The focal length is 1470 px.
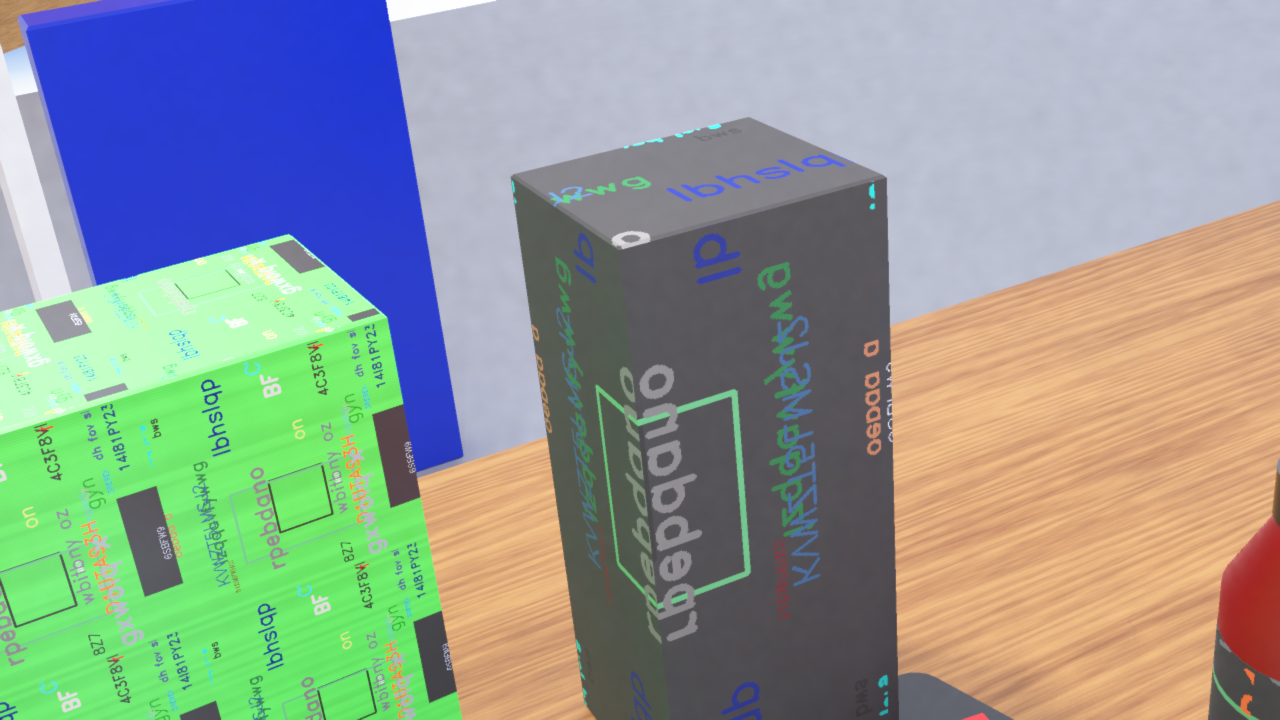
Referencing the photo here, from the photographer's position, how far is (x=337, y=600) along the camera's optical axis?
1.003 ft

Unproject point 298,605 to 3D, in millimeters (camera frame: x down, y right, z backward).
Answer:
(50, -70, -301)

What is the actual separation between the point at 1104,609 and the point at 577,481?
20.2 centimetres

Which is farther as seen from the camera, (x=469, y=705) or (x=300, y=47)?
(x=300, y=47)

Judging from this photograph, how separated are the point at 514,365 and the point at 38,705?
203.8cm

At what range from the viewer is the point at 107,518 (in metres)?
0.27

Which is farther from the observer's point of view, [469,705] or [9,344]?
[469,705]

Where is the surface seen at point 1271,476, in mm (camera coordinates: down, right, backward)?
(45, 246, -571)

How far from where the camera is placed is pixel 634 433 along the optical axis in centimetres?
37.2

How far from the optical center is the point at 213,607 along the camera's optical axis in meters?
0.29

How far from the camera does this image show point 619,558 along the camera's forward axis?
41.0 centimetres

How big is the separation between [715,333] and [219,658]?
143 mm

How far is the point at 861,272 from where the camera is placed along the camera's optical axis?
0.38 m

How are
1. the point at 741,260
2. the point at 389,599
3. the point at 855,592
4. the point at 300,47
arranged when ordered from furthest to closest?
1. the point at 300,47
2. the point at 855,592
3. the point at 741,260
4. the point at 389,599

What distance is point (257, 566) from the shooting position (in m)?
0.29

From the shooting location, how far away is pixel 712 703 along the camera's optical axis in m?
0.41

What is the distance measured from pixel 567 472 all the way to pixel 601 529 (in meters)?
0.02
